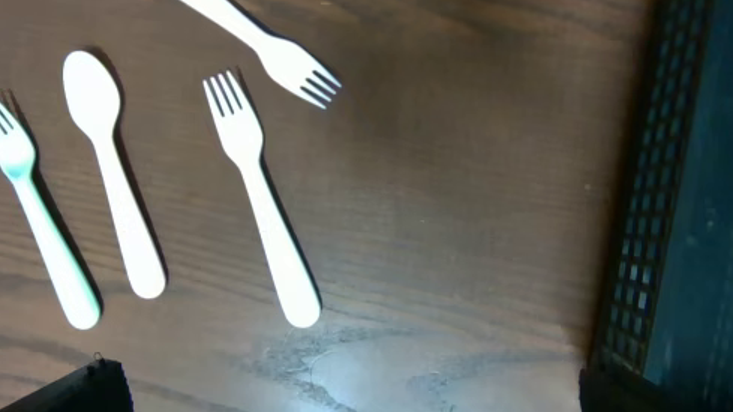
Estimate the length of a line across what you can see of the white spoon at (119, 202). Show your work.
Physical size ~ 16.3 cm
Opposite edges: (81, 51), (143, 297)
Size in the image = sqrt((143 - 81)**2 + (297 - 51)**2) = 254 px
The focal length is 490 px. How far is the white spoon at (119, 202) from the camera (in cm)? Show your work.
Depth = focal length * physical size / size in the image = 490 * 16.3 / 254 = 31.4 cm
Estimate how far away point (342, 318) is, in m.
0.300
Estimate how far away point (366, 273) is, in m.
0.299
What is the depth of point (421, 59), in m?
0.297
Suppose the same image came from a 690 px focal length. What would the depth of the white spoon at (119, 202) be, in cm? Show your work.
Depth = focal length * physical size / size in the image = 690 * 16.3 / 254 = 44.3 cm
